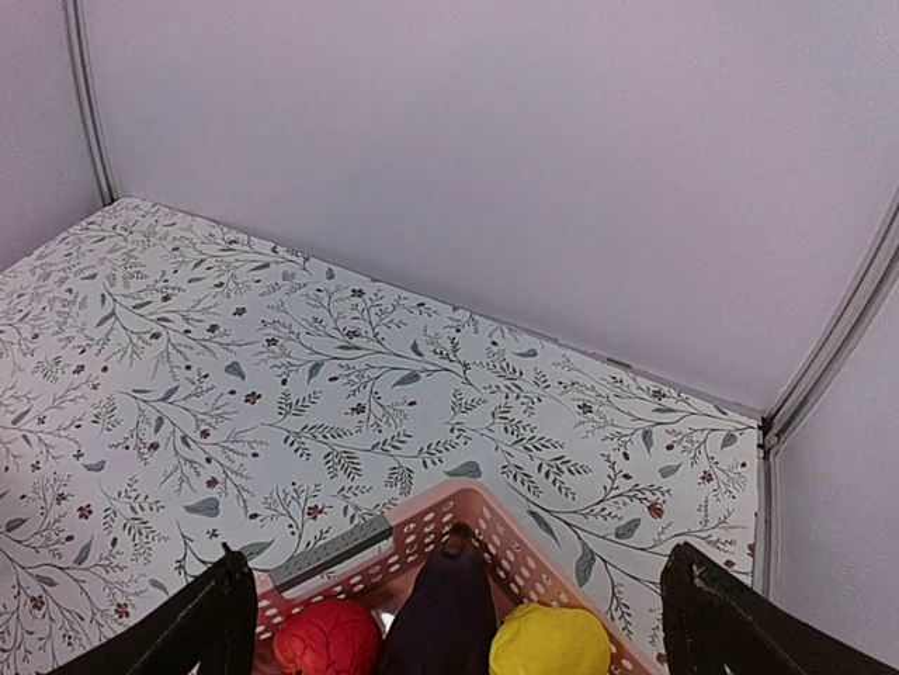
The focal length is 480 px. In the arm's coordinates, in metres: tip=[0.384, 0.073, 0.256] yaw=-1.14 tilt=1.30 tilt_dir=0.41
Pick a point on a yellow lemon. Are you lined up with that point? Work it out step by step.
Yellow lemon: at (541, 640)
Going straight down, the gripper lands: below the image
Error right in the image ≈ 0.057 m
Error up in the image ≈ 0.019 m
Image right, in the arm's axes = (cos(yaw), sin(yaw)) = (cos(-1.14), sin(-1.14)) = (0.418, -0.909)
Image up, in the arm's axes = (-sin(yaw), cos(yaw)) = (0.909, 0.418)
Move = error right × image right + error up × image up = 0.057 × (0.418, -0.909) + 0.019 × (0.909, 0.418) = (0.041, -0.044) m
Goal = tip + move = (0.384, 0.073) + (0.041, -0.044) = (0.425, 0.029) m
Distance to move = √(0.041² + (-0.044)²) = 0.060 m
Lined up (within 0.02 m)? 0.060 ≥ 0.02, so no
